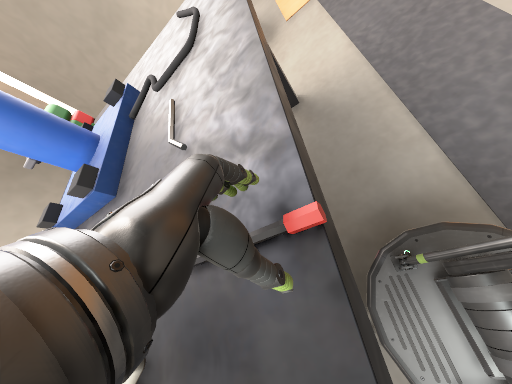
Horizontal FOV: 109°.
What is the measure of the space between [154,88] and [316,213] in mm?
783

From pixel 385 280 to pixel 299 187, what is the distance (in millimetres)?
617

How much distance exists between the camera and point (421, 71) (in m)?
0.98

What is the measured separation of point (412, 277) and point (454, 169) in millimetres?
556

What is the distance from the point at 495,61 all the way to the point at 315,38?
117.1cm

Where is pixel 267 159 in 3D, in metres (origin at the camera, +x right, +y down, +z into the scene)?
(0.017, -0.048, 0.272)

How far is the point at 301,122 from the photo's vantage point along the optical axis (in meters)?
1.34

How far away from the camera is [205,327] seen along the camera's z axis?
240mm

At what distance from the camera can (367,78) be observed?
115.6 cm

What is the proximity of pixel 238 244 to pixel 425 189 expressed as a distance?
1.05m

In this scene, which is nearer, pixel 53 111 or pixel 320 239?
pixel 320 239

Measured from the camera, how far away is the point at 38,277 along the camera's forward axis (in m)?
0.04

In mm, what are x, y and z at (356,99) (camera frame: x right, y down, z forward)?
(634, -584, 1153)

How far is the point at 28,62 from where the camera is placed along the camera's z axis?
431.2 centimetres

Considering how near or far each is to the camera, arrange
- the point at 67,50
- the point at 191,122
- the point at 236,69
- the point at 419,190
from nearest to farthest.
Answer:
the point at 236,69 < the point at 191,122 < the point at 419,190 < the point at 67,50

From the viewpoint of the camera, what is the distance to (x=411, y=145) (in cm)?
90.5

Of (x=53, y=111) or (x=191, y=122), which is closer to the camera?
(x=191, y=122)

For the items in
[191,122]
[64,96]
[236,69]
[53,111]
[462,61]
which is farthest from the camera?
[64,96]

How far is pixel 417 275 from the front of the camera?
57.1 centimetres

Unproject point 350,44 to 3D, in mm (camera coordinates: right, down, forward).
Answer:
(682, -1064, 1318)

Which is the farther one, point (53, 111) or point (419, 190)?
point (53, 111)

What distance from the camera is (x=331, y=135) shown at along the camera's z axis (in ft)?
3.85

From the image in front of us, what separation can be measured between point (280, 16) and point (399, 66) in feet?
5.22
